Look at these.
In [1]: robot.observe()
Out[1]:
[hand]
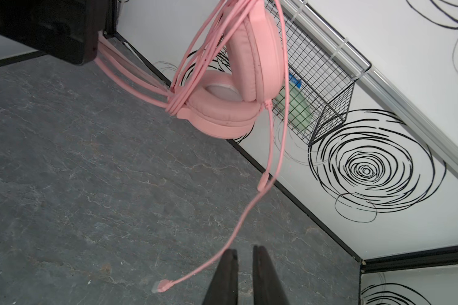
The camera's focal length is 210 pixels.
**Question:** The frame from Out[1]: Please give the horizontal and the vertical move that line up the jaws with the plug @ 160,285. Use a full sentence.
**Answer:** In the plane at right angles to the fingers, the tool must move to align with the plug @ 160,285 by 6 inches to the left and 14 inches down.

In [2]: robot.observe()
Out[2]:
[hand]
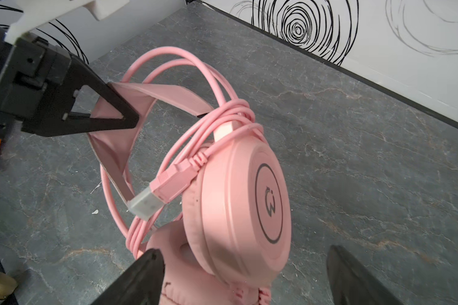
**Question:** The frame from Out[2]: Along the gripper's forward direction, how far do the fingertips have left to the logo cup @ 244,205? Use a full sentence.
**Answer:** Along the tool axis, the logo cup @ 244,205 sits beyond the tool tip by 1 inch.

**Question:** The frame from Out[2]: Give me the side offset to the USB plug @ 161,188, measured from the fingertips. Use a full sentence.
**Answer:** Measured left/right from the fingertips, the USB plug @ 161,188 sits 2 inches to the left.

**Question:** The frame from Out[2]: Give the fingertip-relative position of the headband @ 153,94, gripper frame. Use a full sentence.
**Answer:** Expressed in the hand's own frame, the displacement to the headband @ 153,94 is 3 inches to the left, 2 inches up and 5 inches forward.

